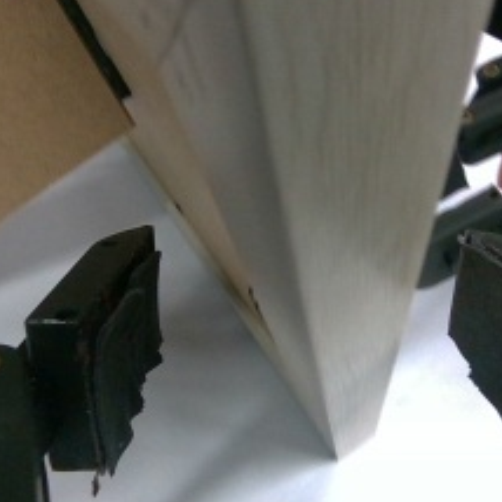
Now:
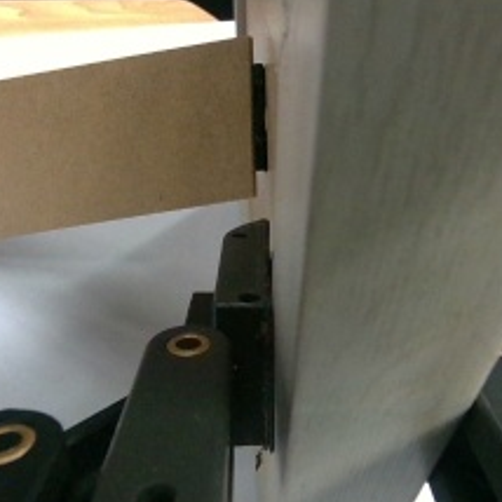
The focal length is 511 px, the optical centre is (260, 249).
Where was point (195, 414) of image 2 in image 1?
out of view
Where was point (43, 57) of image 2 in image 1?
hidden
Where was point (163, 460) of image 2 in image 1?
on the gripper
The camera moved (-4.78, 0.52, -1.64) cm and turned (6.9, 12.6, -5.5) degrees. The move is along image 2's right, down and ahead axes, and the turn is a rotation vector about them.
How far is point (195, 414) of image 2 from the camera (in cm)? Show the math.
In image 1: out of view, so can't triangulate
Depth: about 6.1 cm
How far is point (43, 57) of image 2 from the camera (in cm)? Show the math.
In image 1: hidden, so can't triangulate
Depth: about 35.8 cm
